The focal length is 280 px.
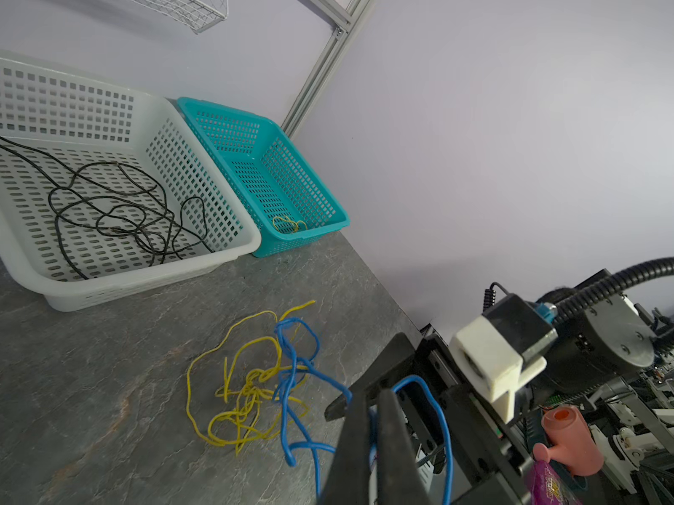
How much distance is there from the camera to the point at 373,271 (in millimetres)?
901

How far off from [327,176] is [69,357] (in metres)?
0.708

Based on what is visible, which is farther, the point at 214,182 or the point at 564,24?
the point at 564,24

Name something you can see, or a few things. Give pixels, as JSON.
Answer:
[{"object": "yellow cable", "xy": [244, 389]}]

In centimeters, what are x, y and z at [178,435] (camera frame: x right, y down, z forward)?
(-18.2, 19.9, 35.7)

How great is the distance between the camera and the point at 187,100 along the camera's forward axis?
589 millimetres

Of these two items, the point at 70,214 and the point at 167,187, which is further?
the point at 167,187

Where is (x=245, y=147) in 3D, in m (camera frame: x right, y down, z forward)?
(-0.231, -0.255, 0.764)

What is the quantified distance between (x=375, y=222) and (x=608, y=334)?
2.333 ft

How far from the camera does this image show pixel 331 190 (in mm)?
918

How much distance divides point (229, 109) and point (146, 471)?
0.623 meters

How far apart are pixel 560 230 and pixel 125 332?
844 millimetres

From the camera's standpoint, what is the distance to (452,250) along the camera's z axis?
0.763 metres

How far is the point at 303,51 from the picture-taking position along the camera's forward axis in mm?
758

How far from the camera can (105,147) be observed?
1.756 feet

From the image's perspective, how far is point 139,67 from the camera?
1.836 feet

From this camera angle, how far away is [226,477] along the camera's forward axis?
35.8 cm

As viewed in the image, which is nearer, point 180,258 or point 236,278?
point 180,258
